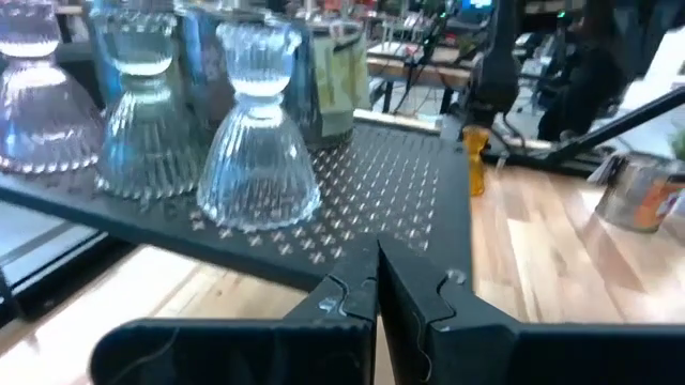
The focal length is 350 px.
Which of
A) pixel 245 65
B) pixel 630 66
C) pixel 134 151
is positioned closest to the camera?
pixel 245 65

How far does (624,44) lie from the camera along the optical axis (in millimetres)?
272

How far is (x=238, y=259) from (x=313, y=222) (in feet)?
0.141

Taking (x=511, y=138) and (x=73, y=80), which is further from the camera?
(x=511, y=138)

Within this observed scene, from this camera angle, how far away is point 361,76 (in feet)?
0.801

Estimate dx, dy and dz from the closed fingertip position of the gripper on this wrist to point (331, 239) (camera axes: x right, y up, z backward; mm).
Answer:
(-17, -3, -65)

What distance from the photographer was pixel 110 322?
0.274 metres

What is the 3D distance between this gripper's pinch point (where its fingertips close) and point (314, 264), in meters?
0.054

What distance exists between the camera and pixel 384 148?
0.283m

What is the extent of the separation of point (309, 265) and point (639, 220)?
513 mm

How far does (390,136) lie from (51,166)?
242mm

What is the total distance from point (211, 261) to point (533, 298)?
1.030ft

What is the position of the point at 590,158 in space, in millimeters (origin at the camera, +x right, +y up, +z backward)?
(455, 68, -637)

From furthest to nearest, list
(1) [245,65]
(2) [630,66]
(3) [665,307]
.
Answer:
(3) [665,307] → (2) [630,66] → (1) [245,65]

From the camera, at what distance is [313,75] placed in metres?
0.242

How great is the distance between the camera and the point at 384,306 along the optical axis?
0.296 ft

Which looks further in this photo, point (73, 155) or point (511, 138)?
point (511, 138)

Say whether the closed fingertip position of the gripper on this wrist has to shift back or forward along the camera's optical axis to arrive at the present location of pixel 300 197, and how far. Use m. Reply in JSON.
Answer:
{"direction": "forward", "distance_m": 0.077}

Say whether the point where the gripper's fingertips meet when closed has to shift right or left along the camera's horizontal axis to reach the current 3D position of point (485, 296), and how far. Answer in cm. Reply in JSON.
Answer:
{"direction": "right", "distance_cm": 12.7}

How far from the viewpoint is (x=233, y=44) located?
6.14 inches

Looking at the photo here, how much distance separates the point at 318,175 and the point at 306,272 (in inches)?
3.64

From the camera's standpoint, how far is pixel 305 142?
268 mm

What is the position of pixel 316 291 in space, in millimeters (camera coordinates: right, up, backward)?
(-6, -19, -69)

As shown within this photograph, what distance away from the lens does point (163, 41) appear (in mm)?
179

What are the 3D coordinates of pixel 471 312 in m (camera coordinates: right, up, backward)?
(0.022, -0.021, -0.060)

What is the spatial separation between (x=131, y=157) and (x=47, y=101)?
0.065 meters
